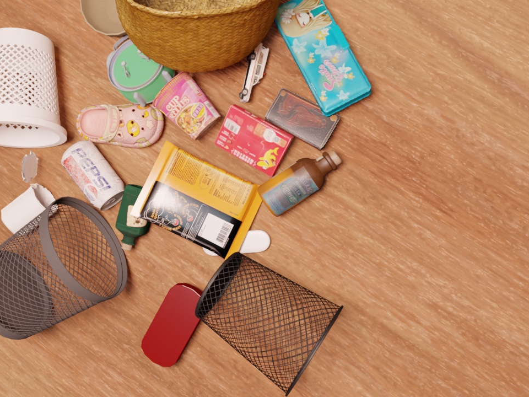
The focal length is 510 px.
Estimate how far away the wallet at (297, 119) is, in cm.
94.2
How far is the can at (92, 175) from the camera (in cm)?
104.4
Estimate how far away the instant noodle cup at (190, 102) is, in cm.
98.2
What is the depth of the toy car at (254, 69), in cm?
97.1
